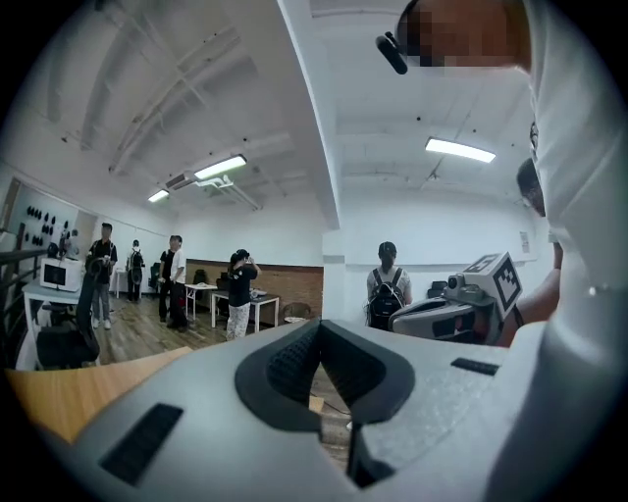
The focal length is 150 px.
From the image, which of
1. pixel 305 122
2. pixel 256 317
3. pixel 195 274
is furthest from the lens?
pixel 195 274

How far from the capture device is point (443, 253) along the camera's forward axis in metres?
2.498

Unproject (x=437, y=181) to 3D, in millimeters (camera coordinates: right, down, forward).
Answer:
(2543, -1393, 2426)

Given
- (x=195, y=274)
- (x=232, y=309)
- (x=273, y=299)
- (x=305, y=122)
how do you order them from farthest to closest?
1. (x=195, y=274)
2. (x=273, y=299)
3. (x=232, y=309)
4. (x=305, y=122)

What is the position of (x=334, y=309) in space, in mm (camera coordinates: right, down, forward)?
(362, 1183, 2725)

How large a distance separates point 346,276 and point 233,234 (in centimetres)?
301.3

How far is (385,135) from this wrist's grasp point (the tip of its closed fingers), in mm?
2687

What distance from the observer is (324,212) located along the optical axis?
6.999 ft

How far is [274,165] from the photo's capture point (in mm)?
2610

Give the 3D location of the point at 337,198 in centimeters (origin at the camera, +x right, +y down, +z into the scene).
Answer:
(31.2, -71.9, 205.8)

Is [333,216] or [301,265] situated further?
[301,265]

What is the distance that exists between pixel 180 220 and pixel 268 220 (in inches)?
151.29

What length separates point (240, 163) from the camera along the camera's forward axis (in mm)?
2029

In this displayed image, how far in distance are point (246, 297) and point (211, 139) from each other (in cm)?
286.6

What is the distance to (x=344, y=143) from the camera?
207.2 cm

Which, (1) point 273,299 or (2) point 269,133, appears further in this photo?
(1) point 273,299

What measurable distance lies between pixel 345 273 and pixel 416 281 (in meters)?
1.442

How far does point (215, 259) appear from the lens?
360.1 cm

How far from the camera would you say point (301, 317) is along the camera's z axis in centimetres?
296.0

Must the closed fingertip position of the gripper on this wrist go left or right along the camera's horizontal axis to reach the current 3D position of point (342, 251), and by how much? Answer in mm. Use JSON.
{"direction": "right", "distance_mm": 507}

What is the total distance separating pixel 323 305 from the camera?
2769 mm

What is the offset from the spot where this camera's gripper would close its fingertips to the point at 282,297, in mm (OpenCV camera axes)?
(-737, 1031, 3004)

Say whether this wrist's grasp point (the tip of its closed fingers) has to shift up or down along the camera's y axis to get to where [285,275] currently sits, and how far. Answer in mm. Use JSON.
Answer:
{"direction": "down", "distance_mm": 533}

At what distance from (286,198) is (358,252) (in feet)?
6.940

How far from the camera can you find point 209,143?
209.4cm

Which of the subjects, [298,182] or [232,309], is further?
[298,182]

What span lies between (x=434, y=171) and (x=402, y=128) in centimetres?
91.5
